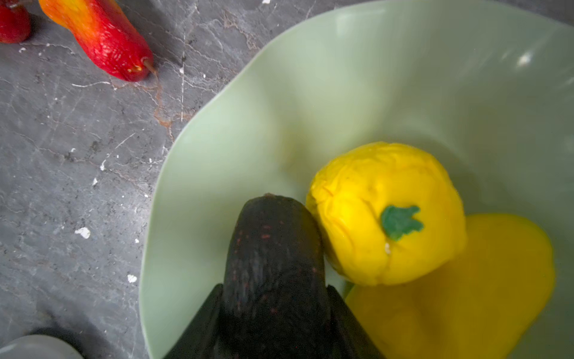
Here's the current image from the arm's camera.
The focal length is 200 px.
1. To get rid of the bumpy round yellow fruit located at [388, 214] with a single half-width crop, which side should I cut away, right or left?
right
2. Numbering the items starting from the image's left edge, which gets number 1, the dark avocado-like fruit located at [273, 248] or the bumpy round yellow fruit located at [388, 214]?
the dark avocado-like fruit
